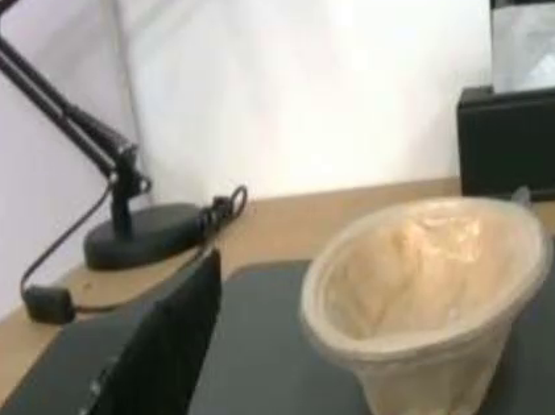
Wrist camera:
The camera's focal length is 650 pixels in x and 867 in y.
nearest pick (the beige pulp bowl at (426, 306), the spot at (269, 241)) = The beige pulp bowl at (426, 306).
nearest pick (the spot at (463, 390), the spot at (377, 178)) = The spot at (463, 390).
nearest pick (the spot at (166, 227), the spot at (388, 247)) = The spot at (388, 247).
